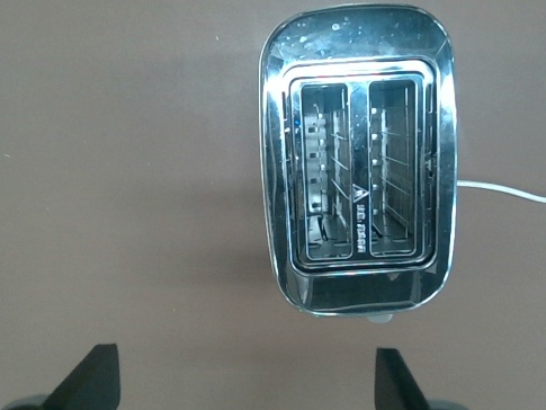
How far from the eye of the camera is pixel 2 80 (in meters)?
0.516

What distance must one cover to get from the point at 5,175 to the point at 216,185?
26.2 centimetres

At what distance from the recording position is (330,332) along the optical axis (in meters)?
0.569

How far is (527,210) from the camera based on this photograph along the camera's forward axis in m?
0.530

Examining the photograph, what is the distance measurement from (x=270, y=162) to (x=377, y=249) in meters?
0.117

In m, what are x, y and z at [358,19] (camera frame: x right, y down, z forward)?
(0.064, -0.139, 0.324)

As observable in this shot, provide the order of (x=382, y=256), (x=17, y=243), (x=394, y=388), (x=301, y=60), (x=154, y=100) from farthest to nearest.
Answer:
1. (x=17, y=243)
2. (x=154, y=100)
3. (x=382, y=256)
4. (x=301, y=60)
5. (x=394, y=388)

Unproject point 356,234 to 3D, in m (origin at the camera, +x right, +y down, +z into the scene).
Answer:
(0.068, 0.024, 0.354)

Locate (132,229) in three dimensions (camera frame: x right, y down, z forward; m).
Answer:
(-0.176, 0.030, 0.548)

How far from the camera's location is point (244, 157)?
527mm

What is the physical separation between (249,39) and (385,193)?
0.236 metres

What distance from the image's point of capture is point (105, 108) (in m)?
0.519

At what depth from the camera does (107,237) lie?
1.806ft

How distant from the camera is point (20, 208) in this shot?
1.790ft

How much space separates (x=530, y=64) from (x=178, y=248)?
1.559ft

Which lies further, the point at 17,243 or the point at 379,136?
the point at 17,243

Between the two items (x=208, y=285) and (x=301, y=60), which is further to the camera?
(x=208, y=285)

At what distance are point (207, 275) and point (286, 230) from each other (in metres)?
0.234

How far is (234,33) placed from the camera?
49.9 centimetres

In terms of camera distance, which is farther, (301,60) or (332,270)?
(332,270)

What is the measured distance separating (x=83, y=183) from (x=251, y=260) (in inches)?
8.98

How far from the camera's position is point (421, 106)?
13.15 inches

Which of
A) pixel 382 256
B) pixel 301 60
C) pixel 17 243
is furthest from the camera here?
pixel 17 243
